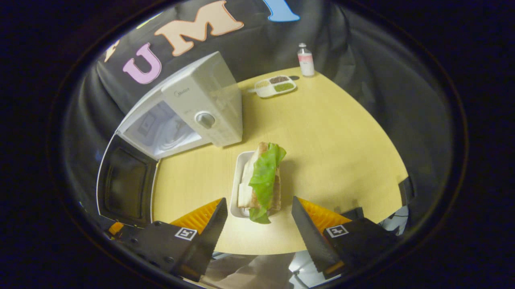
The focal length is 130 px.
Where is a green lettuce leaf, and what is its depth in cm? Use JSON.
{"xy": [262, 182], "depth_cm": 14.8}
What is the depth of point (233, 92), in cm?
37.2
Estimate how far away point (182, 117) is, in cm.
24.5
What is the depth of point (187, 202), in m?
0.309
